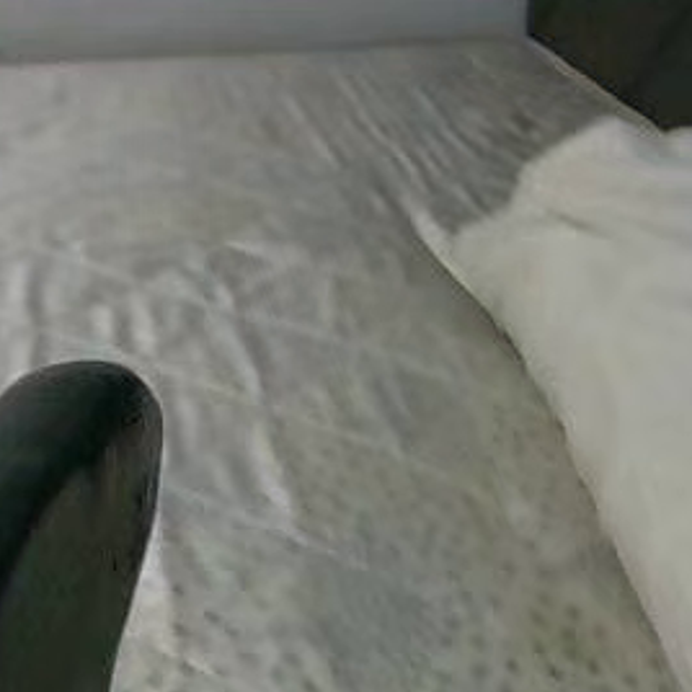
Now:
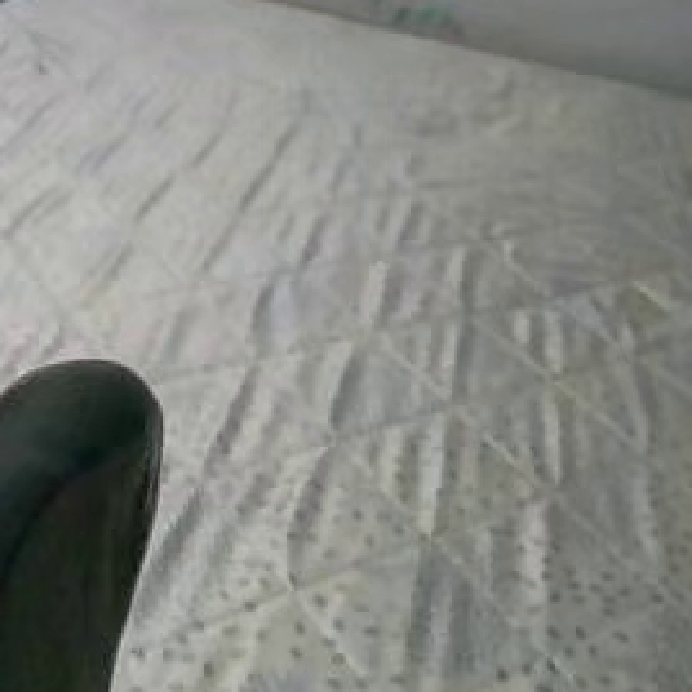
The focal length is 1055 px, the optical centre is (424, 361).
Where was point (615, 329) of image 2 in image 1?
[210, 292]
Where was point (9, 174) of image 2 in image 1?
out of view
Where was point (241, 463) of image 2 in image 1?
out of view
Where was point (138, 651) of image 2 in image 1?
out of view
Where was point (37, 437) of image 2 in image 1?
on the gripper
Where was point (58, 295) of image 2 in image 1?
out of view
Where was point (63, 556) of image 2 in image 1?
on the gripper
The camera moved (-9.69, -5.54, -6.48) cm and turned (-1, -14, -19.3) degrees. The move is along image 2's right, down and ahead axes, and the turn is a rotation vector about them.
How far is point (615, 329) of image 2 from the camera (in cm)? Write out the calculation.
Same point in image 1: (210, 292)
Lens distortion: small
Without the rotation = (210, 292) rotated by (1, 14, 19.3) degrees = (503, 252)
Shift in x = 503 - 615 = -112 px
Pixels from centre = 503 - 424 = 79 px
Depth = (focal length * move right - pixels from centre * move ahead) / shift = (1055 * (-9.69) - 79 * (-6.48)) / (-112) = (-10222.95 - (-511.92)) / (-112) = -9711.03 / (-112) = 86.7 cm
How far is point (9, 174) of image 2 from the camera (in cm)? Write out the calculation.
Same point in image 1: out of view, so can't triangulate
Estimated depth ≈ 87.1 cm
